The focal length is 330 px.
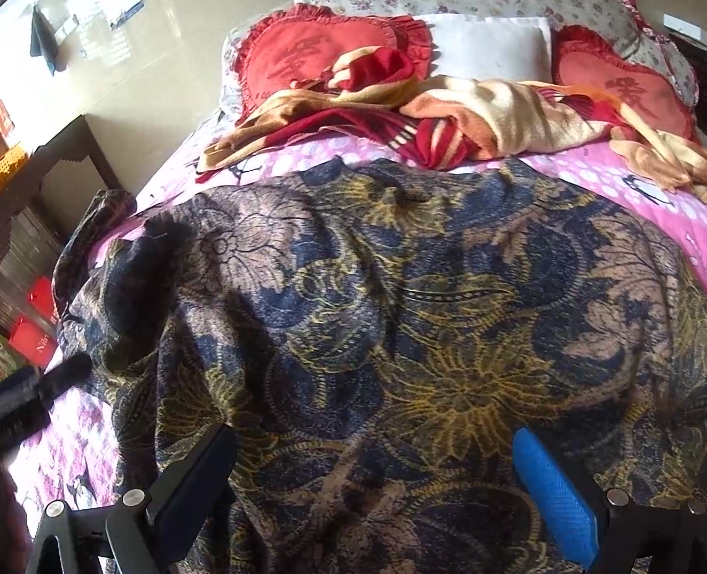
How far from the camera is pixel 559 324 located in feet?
0.497

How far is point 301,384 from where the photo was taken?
0.636 ft

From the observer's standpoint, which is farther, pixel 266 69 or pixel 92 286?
pixel 266 69

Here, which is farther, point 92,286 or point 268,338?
point 92,286

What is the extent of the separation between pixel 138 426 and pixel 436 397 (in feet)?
0.648

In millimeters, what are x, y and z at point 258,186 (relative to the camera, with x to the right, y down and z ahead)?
(-73, -78, 237)

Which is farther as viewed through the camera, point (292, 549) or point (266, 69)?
point (266, 69)

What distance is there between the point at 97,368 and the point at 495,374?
0.290 meters

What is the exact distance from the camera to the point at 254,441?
17.3 centimetres

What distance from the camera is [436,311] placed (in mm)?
185

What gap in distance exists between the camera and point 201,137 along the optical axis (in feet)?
2.252

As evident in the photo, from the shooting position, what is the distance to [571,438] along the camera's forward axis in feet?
0.414

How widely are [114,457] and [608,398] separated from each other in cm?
33.9

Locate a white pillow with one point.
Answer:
(490, 45)

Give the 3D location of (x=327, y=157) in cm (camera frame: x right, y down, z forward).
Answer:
(-2.4, -11.7, 27.9)

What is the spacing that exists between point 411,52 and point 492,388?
2.033ft

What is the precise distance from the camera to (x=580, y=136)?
0.257m

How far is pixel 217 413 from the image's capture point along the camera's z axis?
0.190 meters
